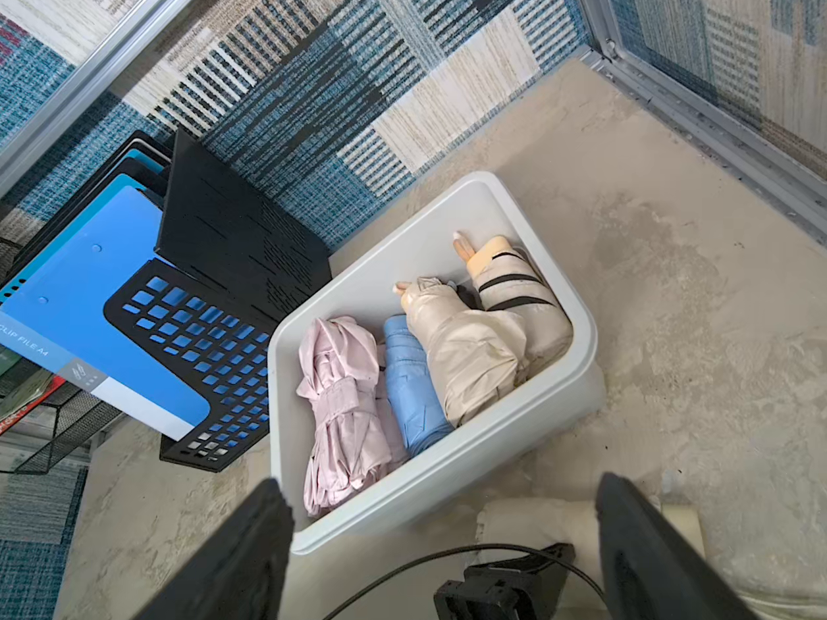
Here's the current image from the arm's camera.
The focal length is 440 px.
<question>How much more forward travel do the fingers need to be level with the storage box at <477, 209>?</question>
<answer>14.3 inches along the approach axis.</answer>
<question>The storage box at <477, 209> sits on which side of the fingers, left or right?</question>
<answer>The answer is right.</answer>
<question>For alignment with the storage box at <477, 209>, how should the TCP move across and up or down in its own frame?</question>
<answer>Move the gripper 1.3 inches to the right and 3.0 inches down.</answer>
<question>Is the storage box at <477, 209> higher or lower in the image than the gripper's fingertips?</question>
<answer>In the image, the storage box at <477, 209> appears higher than the gripper's fingertips.</answer>
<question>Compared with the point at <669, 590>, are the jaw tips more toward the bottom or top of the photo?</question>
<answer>The jaw tips are nearer the top of the photo than the point at <669, 590>.</answer>
